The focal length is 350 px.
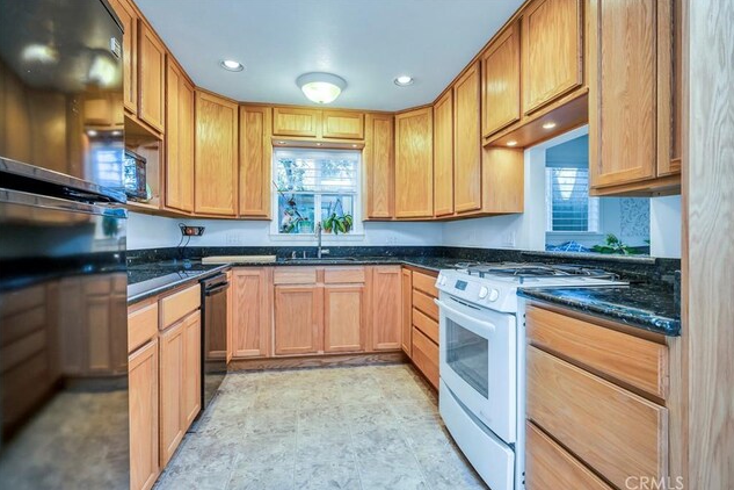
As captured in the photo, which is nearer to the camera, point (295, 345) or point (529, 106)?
point (529, 106)

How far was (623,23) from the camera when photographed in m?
1.23

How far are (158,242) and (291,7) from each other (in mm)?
2172

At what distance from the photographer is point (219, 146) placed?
10.6 ft

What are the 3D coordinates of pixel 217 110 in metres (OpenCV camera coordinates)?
(-1.36, -1.22, 3.22)

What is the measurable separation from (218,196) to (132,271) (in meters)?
1.28

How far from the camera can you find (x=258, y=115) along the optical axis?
11.1 ft

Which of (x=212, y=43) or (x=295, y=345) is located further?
(x=295, y=345)

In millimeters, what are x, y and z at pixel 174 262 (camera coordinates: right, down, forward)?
(-1648, 154, 3030)

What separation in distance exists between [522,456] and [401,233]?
270 cm

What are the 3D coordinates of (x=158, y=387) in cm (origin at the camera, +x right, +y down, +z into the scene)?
(-93, 63, 158)

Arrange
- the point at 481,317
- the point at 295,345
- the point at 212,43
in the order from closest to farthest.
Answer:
the point at 481,317
the point at 212,43
the point at 295,345

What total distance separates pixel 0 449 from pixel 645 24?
77.3 inches

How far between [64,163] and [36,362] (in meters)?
0.44

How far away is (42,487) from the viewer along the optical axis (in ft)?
2.34

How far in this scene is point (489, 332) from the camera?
61.7 inches

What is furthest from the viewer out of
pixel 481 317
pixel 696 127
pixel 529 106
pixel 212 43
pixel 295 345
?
pixel 295 345

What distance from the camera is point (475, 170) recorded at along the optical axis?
264cm

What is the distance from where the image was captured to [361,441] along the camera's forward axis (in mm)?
1994

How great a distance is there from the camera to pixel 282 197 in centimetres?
375

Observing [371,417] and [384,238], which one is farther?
[384,238]

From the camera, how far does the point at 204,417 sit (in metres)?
2.25

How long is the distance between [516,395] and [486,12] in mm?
2036
